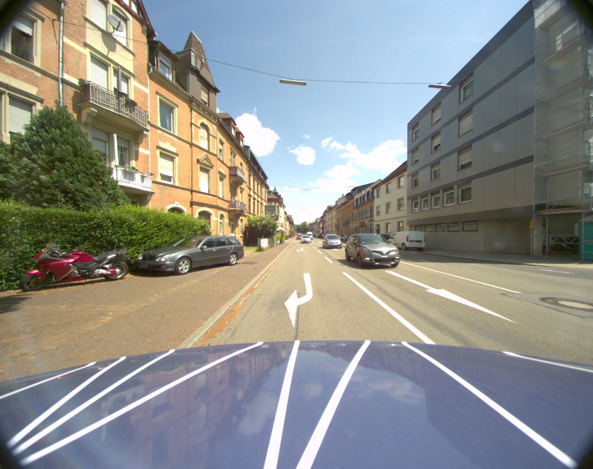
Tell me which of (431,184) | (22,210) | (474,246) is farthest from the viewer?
(431,184)

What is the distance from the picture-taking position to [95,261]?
20.1 feet

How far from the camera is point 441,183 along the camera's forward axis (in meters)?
19.2

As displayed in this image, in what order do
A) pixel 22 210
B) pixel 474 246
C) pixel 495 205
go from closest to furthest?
pixel 22 210
pixel 495 205
pixel 474 246

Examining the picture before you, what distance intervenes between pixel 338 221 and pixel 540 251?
62218mm

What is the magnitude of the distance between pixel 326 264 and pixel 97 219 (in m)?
9.68

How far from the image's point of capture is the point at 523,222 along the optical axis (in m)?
14.0

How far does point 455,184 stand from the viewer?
1757 cm

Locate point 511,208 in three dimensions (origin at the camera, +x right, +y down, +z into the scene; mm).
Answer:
(13246, -1743, 12918)

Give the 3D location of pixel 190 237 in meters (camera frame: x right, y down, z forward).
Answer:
(-5.27, 0.03, 10.19)

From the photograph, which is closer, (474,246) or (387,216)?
(474,246)

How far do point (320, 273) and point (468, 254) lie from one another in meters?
12.7

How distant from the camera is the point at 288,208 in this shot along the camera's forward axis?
49.2 metres

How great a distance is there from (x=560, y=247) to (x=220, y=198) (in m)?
23.6

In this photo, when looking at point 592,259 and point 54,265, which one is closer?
point 54,265

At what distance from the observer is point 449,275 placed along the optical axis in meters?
7.90

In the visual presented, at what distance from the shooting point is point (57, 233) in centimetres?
588

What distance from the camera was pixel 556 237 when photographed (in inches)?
433

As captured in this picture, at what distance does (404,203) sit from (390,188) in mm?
5969

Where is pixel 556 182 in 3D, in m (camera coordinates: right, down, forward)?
(13.77, -2.87, 11.09)

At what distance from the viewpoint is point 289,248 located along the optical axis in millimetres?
26686

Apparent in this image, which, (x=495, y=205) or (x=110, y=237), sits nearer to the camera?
(x=110, y=237)

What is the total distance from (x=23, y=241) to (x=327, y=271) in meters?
9.33
